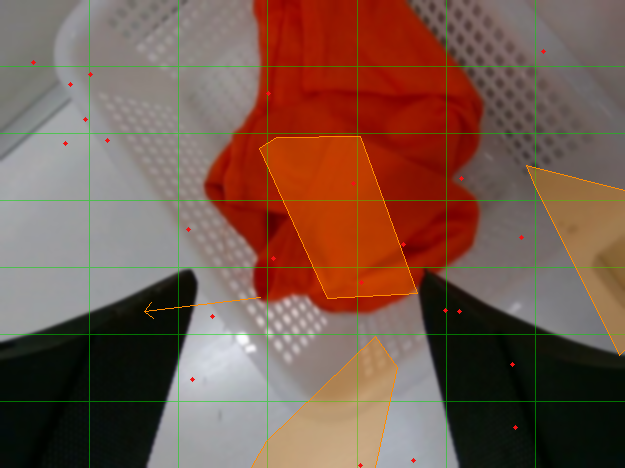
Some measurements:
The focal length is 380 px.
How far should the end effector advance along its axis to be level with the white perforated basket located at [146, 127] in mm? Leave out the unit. 170
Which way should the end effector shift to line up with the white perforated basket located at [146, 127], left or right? left
